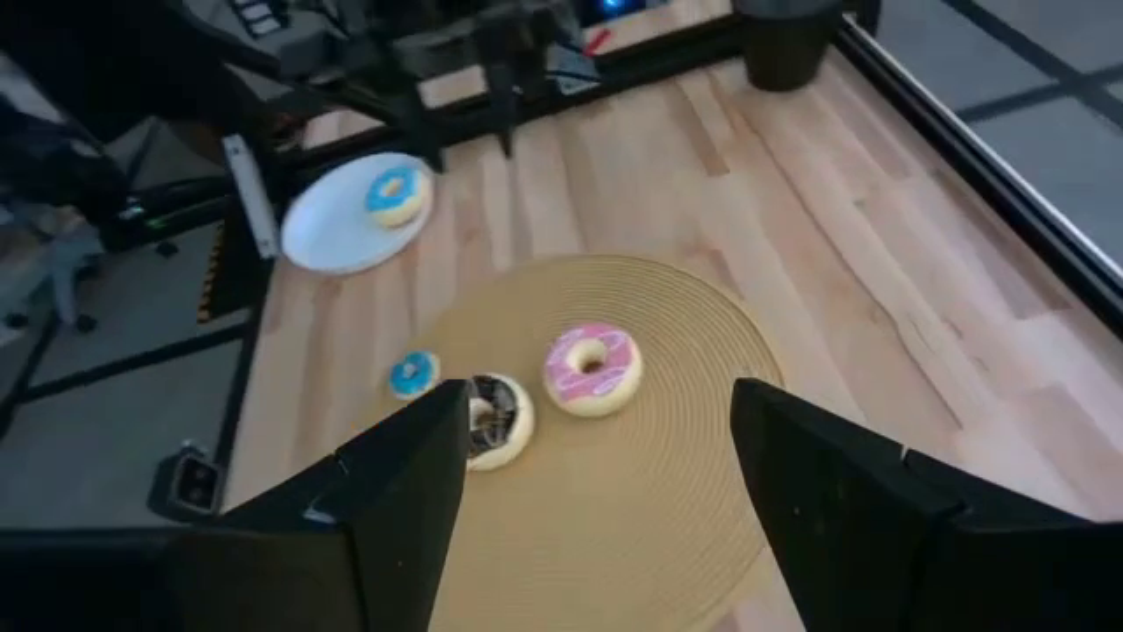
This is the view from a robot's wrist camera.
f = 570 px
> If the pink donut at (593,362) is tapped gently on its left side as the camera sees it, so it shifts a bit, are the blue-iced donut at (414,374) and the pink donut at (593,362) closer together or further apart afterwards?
Further apart.
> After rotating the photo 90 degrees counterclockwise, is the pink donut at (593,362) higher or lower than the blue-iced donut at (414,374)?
Higher.
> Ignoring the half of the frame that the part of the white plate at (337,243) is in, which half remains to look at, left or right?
Right.
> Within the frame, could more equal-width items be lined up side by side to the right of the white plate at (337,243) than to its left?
Yes.
